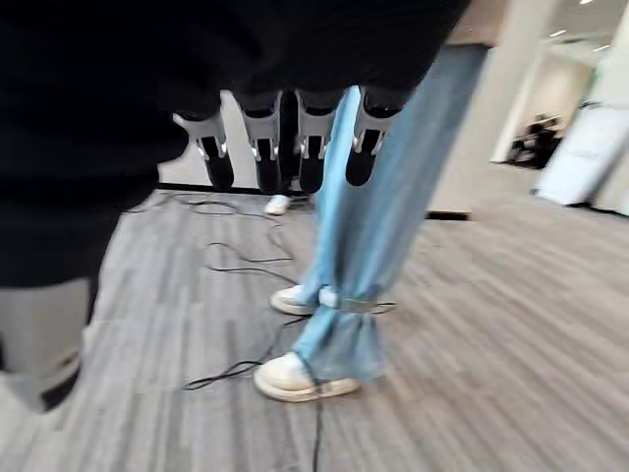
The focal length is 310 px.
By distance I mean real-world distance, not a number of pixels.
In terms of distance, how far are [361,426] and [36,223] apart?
2.252 ft

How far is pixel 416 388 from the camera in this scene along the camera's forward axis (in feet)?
2.429

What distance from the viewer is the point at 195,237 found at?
1259 mm

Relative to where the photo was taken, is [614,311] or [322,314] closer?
[322,314]

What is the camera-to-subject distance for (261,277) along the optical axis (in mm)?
1057

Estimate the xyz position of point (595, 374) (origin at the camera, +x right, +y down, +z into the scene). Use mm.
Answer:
(802, 336, 854)

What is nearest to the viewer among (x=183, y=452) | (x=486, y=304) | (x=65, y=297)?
(x=65, y=297)

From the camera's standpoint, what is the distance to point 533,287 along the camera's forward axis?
122.3 cm

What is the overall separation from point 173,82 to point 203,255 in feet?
3.709

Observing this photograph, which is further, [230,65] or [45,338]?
[45,338]

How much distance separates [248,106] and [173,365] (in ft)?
2.466

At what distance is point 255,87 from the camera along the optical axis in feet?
0.241

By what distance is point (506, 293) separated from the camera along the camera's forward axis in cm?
115.6

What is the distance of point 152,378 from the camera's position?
2.244ft

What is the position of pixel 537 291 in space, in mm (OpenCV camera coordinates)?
(891, 147, 1200)

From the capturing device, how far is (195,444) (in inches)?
21.84

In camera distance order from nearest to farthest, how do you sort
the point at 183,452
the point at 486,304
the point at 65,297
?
the point at 65,297
the point at 183,452
the point at 486,304

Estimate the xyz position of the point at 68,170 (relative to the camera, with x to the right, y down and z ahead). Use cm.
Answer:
(-6.3, -2.2, 8.1)

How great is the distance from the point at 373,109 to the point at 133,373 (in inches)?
30.51

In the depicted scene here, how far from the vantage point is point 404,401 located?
70.7 cm

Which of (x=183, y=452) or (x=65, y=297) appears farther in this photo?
(x=183, y=452)

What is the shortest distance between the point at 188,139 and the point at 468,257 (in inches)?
60.78

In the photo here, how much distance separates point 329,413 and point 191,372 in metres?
0.330
